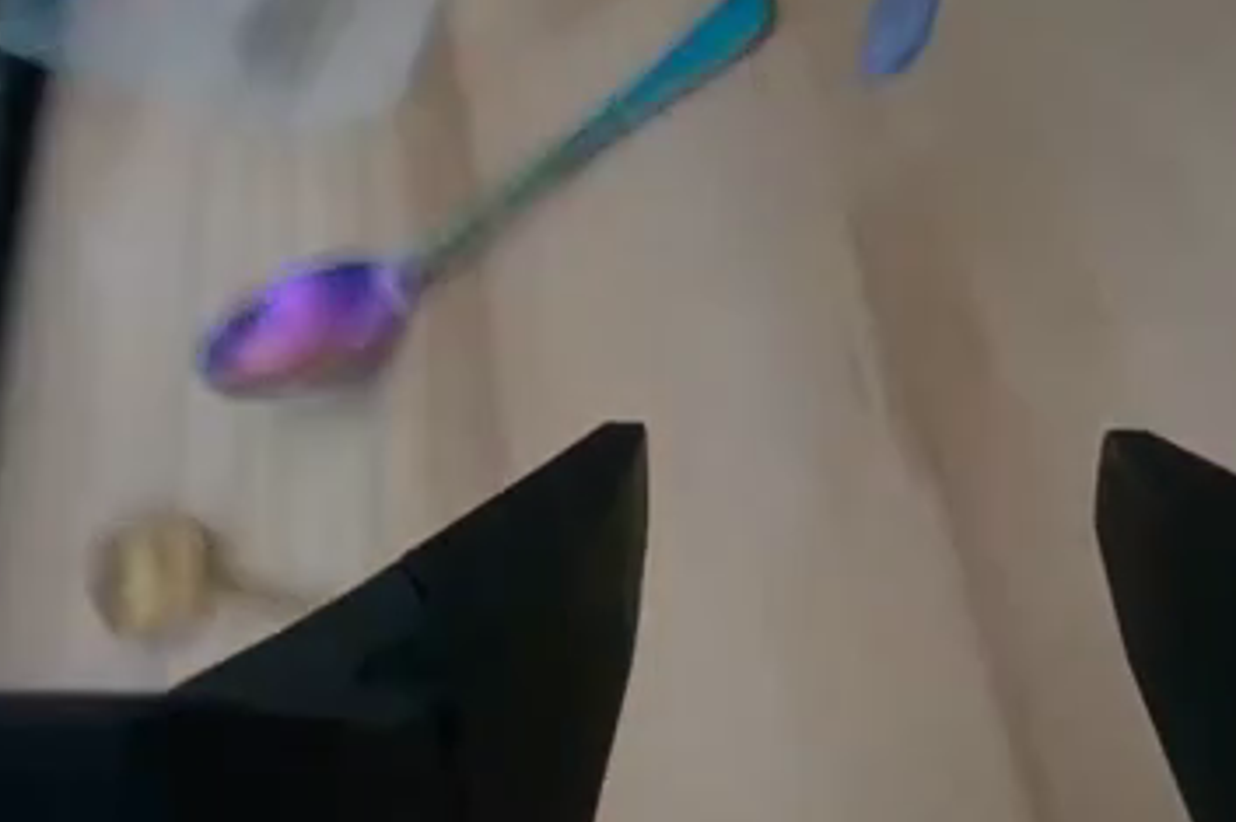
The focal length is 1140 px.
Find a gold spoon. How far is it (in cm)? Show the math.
Pixel: (166, 578)
Edges: (185, 514), (206, 620)
Span in pixels = sqrt((206 - 185)**2 + (620 - 514)**2) = 108 px
Real span ~ 3.3 cm
Distance from the camera = focal length * real span / span in pixels = 1140 * 3.3 / 108 = 34.8 cm
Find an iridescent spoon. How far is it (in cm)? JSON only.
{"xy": [306, 337], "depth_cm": 32.6}
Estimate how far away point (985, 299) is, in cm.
23.4
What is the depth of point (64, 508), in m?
0.397
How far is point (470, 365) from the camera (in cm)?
31.0
